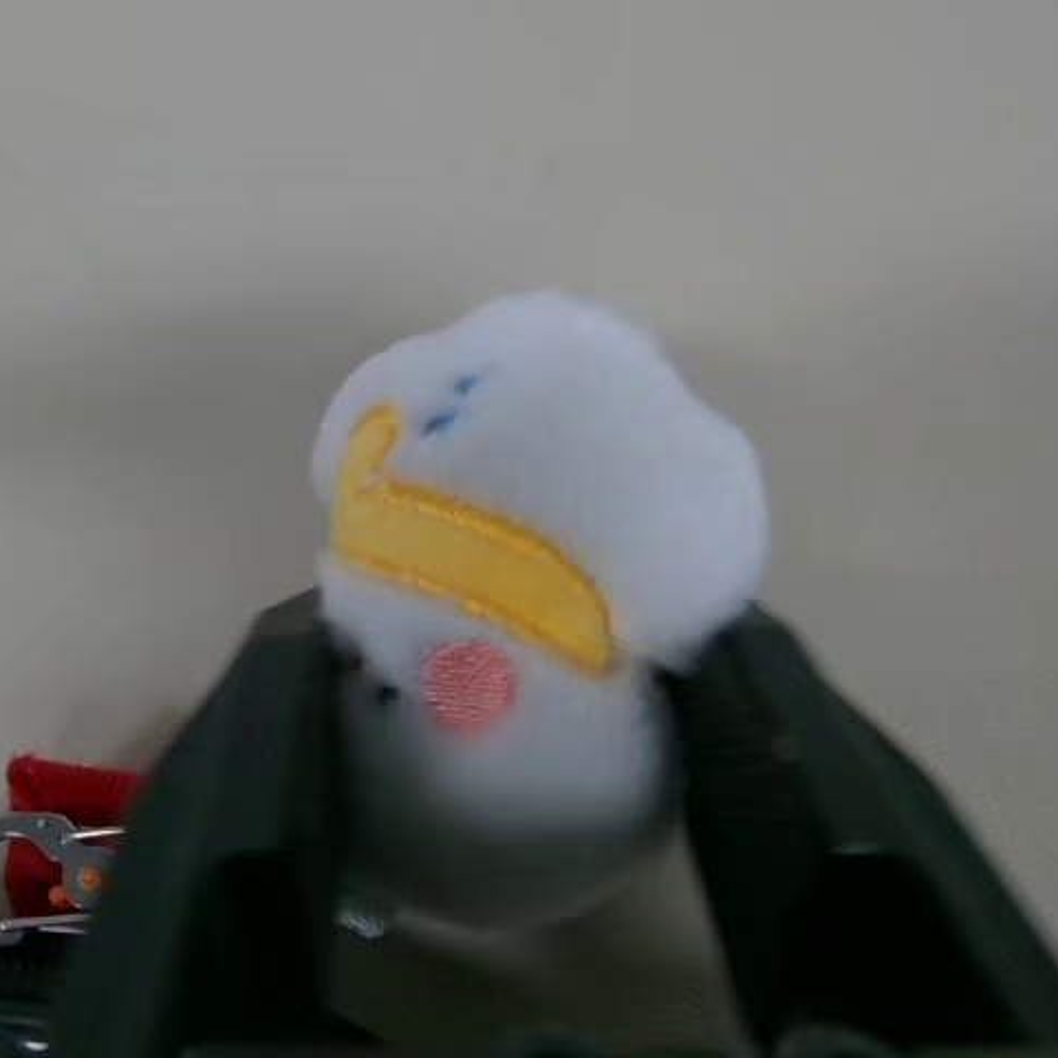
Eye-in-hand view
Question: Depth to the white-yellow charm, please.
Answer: 73 mm

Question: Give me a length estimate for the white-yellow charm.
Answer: 59 mm

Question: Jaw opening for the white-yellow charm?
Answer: 37 mm

